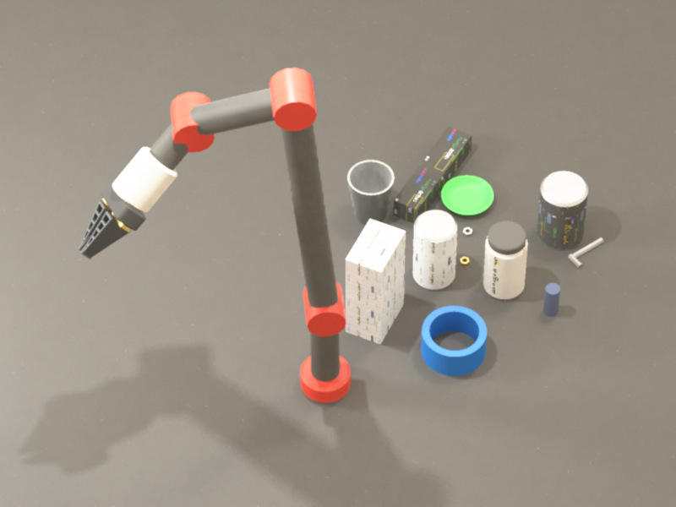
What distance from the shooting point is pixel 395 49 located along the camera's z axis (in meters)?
4.677

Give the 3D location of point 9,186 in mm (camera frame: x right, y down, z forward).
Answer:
(-528, -108, 4485)

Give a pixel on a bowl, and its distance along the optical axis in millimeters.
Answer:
(467, 194), 4465 millimeters

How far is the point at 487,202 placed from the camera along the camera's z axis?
4446 millimetres

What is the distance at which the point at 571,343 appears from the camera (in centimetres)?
427.6

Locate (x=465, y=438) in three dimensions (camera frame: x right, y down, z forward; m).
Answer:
(0.190, 0.276, 4.162)

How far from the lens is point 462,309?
4258mm

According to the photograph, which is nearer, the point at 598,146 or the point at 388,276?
the point at 388,276

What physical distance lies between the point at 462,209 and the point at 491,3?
0.469 m

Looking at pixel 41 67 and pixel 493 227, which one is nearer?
pixel 493 227

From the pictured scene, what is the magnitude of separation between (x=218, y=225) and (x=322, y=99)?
318 mm

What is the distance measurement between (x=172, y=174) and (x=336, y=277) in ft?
1.772

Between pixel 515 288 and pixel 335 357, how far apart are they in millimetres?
336

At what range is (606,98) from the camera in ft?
15.104

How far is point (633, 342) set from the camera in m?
4.276

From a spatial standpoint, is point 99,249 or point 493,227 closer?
point 99,249

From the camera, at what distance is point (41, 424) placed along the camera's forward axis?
4181 mm

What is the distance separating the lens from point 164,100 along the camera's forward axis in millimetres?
4604

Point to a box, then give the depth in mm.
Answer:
[374, 280], 4163 mm
